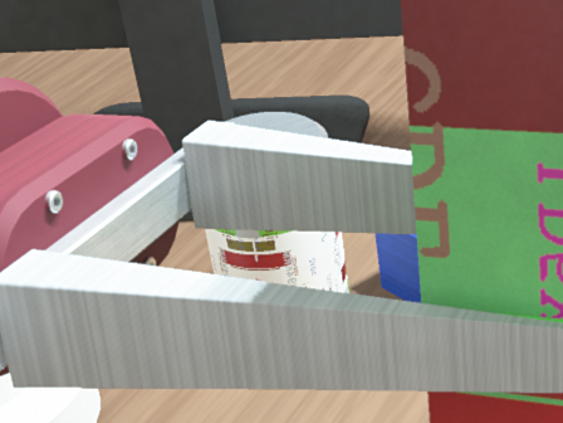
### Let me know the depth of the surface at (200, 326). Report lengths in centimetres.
It's about 24.5 centimeters away.

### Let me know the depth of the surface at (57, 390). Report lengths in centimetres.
It's about 62.1 centimeters away.

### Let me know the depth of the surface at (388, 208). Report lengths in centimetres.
It's about 30.8 centimeters away.

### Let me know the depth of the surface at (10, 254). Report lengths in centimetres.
It's about 27.1 centimeters away.

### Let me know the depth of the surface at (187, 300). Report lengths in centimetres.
It's about 24.3 centimeters away.

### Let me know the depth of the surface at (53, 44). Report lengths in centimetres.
It's about 86.7 centimeters away.

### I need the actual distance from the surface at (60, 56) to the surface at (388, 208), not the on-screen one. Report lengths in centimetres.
They're about 84.7 centimeters apart.

